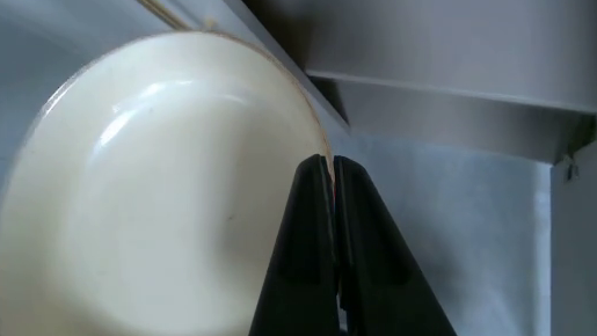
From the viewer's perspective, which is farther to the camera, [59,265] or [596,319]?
[596,319]

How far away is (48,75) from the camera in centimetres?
62.4

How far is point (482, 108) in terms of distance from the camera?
687mm

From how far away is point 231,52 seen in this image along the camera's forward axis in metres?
0.147

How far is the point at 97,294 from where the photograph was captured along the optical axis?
0.156 metres

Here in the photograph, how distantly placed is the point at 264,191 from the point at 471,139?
2.087 feet

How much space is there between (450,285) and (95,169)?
0.788 metres

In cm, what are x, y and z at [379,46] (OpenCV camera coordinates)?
(10.5, -15.8, 49.8)

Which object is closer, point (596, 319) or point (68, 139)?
point (68, 139)

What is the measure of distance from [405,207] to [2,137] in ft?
2.501

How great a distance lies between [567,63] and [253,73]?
42.5 cm

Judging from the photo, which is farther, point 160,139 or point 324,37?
point 324,37

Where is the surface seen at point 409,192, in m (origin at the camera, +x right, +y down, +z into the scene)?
(0.249, 0.056, 0.850)

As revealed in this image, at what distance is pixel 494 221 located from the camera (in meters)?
0.778

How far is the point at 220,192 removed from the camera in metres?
0.156

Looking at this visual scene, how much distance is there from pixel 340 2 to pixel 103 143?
44.2 centimetres

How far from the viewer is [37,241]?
156 mm

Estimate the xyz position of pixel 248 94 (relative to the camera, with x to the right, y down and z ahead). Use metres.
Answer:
(-0.020, -0.029, 0.153)

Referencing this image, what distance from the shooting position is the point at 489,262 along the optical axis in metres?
0.770

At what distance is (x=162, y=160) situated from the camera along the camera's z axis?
6.47 inches

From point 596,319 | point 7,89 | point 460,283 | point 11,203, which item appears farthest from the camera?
point 460,283

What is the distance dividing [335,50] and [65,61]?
459 mm

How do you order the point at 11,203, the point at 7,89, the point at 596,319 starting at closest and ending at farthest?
the point at 11,203 → the point at 596,319 → the point at 7,89
